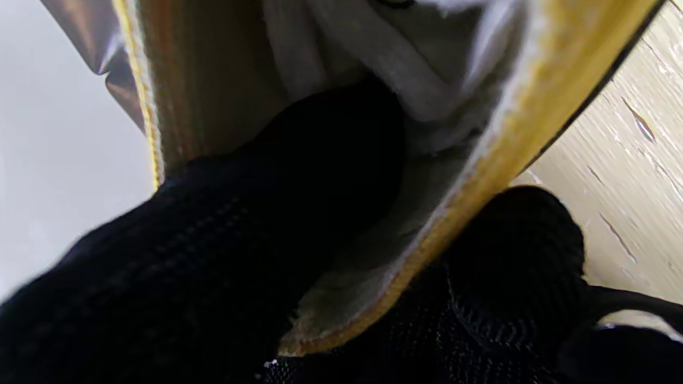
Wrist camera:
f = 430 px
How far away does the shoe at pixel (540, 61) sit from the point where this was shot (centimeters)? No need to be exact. around 6 centimeters
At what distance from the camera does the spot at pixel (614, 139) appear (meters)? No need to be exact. around 0.17 meters
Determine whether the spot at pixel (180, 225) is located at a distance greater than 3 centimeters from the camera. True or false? true
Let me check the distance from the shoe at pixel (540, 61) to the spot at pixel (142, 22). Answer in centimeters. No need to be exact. around 6 centimeters
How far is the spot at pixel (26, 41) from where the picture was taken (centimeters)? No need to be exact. around 50 centimeters
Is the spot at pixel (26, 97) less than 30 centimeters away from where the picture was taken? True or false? false
